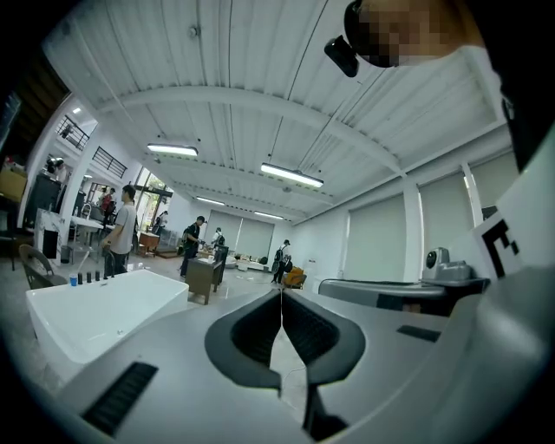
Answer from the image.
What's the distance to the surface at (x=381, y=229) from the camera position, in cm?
220.2
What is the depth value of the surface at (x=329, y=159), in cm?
209.1
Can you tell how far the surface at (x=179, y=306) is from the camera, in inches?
42.3
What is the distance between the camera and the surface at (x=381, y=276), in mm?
1957
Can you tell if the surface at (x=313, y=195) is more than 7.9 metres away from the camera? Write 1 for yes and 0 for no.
0
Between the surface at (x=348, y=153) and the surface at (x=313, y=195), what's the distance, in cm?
150.8
